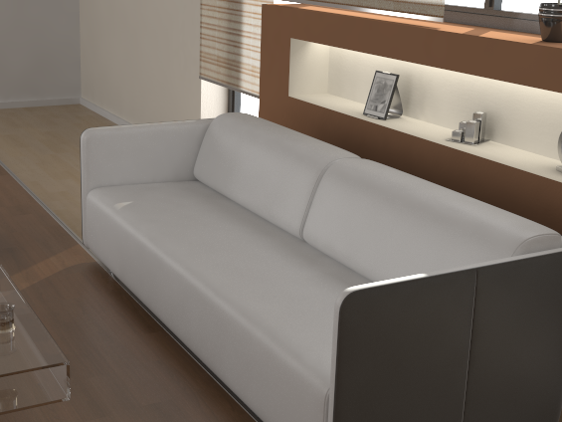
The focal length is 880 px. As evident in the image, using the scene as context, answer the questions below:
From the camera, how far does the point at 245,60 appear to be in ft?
17.5

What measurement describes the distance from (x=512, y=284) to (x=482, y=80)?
145cm

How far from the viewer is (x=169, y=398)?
10.1 ft

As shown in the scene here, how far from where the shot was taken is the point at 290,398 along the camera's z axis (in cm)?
262

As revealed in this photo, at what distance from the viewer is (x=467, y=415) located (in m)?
2.68

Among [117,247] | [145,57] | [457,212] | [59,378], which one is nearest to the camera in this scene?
[59,378]

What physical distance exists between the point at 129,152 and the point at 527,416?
2267 millimetres

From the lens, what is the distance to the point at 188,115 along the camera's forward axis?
620 cm

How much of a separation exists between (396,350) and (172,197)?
1876 millimetres

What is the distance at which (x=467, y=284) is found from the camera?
8.30ft

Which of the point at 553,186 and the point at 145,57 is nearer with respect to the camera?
the point at 553,186

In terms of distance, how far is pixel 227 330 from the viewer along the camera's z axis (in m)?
2.94

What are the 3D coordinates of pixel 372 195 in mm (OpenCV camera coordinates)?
(333, -57, 3248)

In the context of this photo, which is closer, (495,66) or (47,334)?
(47,334)

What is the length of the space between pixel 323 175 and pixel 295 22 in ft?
4.52

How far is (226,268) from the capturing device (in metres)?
3.22

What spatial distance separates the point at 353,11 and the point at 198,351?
2.16m

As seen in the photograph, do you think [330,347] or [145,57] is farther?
[145,57]

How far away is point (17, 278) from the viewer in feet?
13.3

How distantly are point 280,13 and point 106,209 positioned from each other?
5.07 feet

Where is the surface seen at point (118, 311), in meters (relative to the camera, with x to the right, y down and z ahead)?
(-0.69, 0.43, 3.76)

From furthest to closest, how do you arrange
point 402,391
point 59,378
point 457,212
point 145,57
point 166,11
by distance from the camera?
1. point 145,57
2. point 166,11
3. point 457,212
4. point 59,378
5. point 402,391

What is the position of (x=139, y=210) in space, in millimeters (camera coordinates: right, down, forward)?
(-621, -2, 3850)
